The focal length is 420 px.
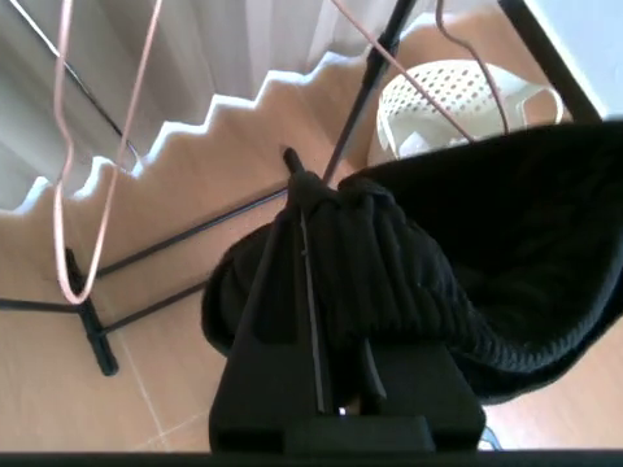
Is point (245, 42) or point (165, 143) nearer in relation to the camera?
point (245, 42)

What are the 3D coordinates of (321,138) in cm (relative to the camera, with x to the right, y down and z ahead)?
(3.1, -32.0, 142.5)

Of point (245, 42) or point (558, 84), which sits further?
point (558, 84)

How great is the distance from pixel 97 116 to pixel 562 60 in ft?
4.919

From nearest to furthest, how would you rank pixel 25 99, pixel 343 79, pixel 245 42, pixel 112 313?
pixel 25 99 → pixel 245 42 → pixel 112 313 → pixel 343 79

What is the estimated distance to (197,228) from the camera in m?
1.295

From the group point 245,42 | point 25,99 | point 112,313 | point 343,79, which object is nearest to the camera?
point 25,99

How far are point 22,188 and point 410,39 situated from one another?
139.0 cm

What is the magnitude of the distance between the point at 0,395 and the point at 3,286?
1.017ft

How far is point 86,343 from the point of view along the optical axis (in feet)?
3.928

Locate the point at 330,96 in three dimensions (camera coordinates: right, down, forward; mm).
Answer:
(63, -471, 1462)

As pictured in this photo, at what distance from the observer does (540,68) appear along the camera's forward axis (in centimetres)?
157.9

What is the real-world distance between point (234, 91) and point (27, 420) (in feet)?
3.708

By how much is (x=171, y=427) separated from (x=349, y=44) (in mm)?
1317

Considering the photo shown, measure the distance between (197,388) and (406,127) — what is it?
1.054 m

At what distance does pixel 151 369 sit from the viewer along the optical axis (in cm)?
120.9

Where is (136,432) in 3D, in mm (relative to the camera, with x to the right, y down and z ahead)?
(-495, 566, 1168)

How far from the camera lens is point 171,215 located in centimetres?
130.8

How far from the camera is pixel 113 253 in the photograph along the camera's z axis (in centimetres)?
126.0

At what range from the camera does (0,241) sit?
122.5 cm

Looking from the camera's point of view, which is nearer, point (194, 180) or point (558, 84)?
point (194, 180)

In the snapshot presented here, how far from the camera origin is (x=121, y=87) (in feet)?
3.239

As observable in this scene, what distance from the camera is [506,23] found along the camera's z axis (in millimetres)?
1612
